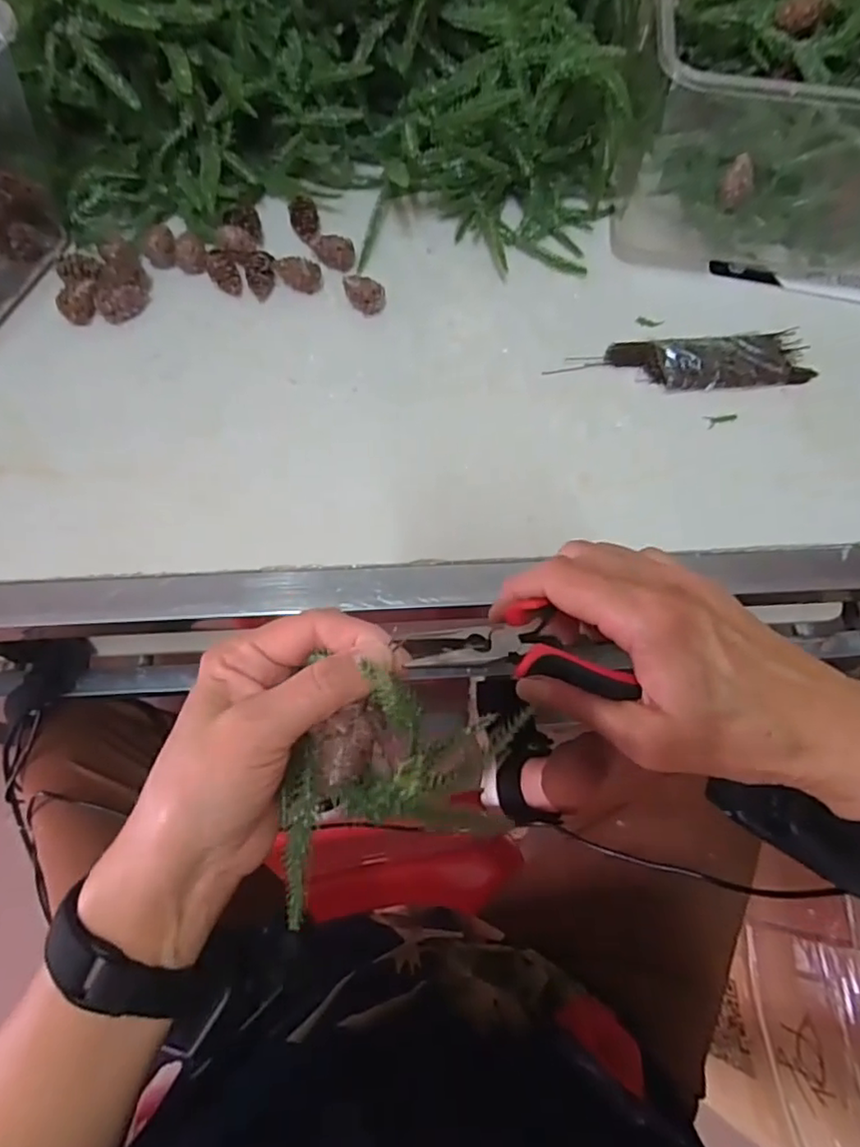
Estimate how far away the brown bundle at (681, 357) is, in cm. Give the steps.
Opposite edges: (545, 374), (802, 355)
Actual span ≈ 18.9 cm
Span in pixels = √((802 − 545)² + (374 − 355)²) = 258 px
Focal length ≈ 620 px
Distance from the camera = focal length × actual span ÷ span in pixels = 620 × 18.9 ÷ 258 = 45.4 cm
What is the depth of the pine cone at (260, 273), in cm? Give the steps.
Opposite edges: (258, 250), (262, 302)
Actual span ≈ 3.9 cm
Span in pixels = √((262 − 258)² + (302 − 250)²) = 52 px
Distance from the camera = focal length × actual span ÷ span in pixels = 620 × 3.9 ÷ 52 = 46.5 cm
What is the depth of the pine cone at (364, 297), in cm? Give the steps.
Opposite edges: (345, 295), (386, 295)
Actual span ≈ 3.0 cm
Span in pixels = 386 − 345 = 41 px
Distance from the camera = focal length × actual span ÷ span in pixels = 620 × 3.0 ÷ 41 = 45.4 cm
